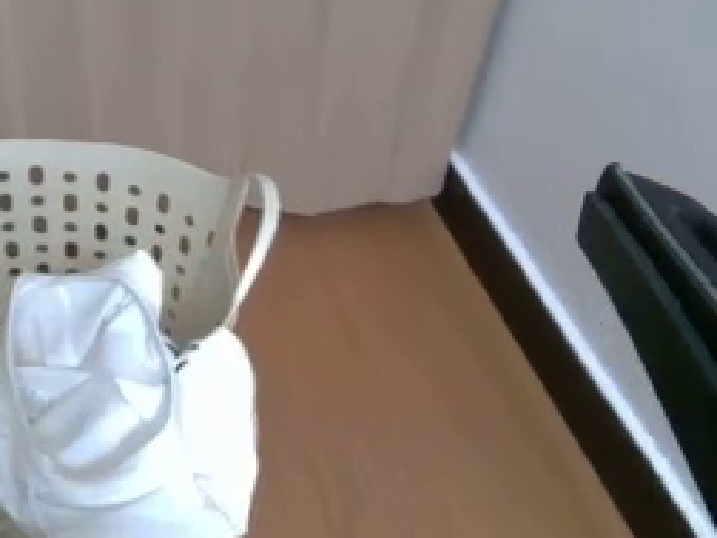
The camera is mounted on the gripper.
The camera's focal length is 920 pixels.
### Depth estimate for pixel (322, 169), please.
1.291 meters.

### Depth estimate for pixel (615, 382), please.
1.092 meters.

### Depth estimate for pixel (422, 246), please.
1.364 meters.

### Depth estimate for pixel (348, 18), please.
1.124 meters.

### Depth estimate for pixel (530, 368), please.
1.230 meters.

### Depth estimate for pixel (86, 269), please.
1.003 meters.

